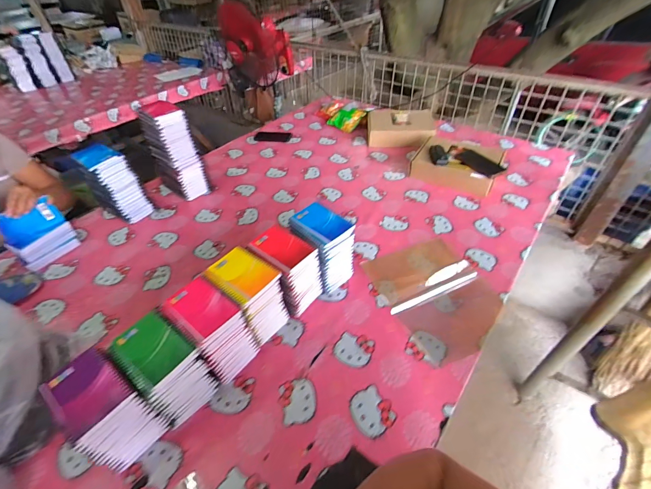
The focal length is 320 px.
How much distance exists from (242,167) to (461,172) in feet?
2.696

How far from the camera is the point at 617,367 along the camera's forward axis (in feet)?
5.176

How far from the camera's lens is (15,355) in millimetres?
559

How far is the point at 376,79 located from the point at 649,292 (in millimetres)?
1547

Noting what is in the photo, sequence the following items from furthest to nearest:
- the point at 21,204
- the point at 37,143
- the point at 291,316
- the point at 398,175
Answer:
the point at 37,143, the point at 398,175, the point at 21,204, the point at 291,316

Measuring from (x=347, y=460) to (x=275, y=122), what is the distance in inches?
57.07

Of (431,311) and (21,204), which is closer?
(431,311)

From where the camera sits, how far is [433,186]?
106.1 centimetres

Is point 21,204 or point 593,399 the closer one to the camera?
point 21,204

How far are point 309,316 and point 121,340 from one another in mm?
372

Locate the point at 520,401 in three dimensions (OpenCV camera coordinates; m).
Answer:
(0.917, 0.739, 1.494)

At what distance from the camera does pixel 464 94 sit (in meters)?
1.455

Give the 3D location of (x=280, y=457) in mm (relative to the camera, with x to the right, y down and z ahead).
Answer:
(-77, 366, 545)

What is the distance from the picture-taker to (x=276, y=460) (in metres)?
0.542

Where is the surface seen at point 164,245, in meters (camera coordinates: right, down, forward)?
(-0.484, 0.004, 0.955)

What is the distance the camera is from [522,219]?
3.207 feet

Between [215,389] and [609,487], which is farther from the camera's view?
[609,487]

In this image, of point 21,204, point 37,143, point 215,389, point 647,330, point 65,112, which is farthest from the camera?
point 65,112

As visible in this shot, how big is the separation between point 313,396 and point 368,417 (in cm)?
10.9

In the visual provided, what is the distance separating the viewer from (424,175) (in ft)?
3.584

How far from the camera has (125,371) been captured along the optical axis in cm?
50.5

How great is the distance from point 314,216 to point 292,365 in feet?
1.083

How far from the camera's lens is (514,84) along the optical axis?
1.303 m
